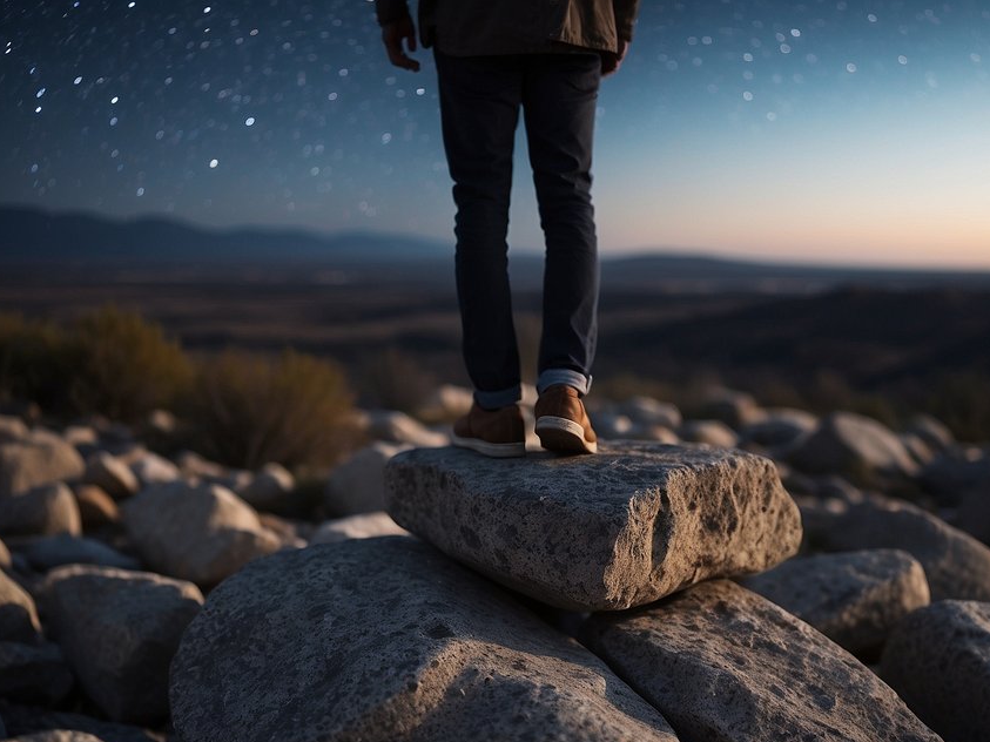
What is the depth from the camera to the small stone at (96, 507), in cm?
425.0
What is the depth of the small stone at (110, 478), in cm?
462.1
